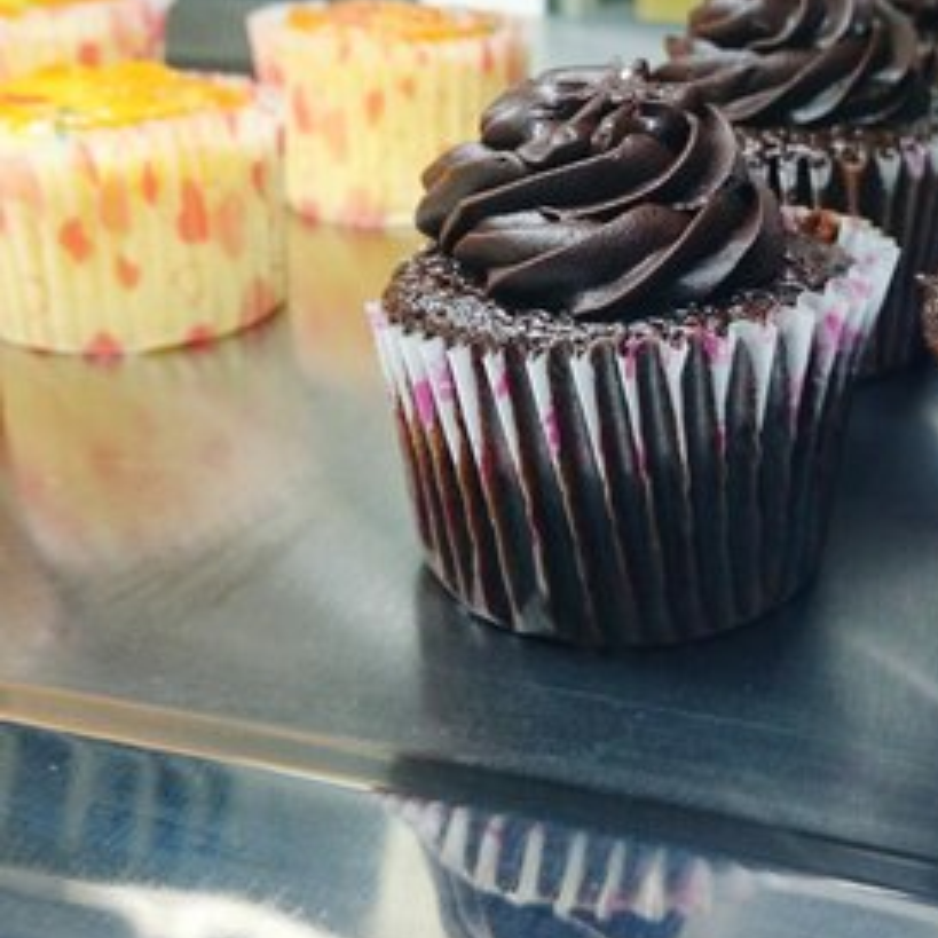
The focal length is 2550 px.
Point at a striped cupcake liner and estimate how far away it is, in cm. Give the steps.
Position in the image: (633, 465)
Edges: (420, 520), (846, 403)
Apparent span = √((846 - 420)² + (520 - 403)²) = 442 px
Physical span ≈ 5.9 cm
Depth = focal length · physical span / apparent span = 2550 · 5.9 / 442 = 34.0 cm
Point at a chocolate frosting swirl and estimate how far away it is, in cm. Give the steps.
Position in the image: (603, 201)
Edges: (424, 180), (781, 218)
Apparent span = √((781 - 424)² + (218 - 180)²) = 359 px
Physical span ≈ 4.8 cm
Depth = focal length · physical span / apparent span = 2550 · 4.8 / 359 = 34.1 cm
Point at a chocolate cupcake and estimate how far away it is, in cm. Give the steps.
Position in the image: (620, 365)
Edges: (606, 70), (633, 640)
Apparent span = √((633 - 606)² + (640 - 70)²) = 571 px
Physical span ≈ 7.6 cm
Depth = focal length · physical span / apparent span = 2550 · 7.6 / 571 = 33.9 cm
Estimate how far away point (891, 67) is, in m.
0.407
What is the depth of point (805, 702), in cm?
32.9
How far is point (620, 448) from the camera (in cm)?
33.4
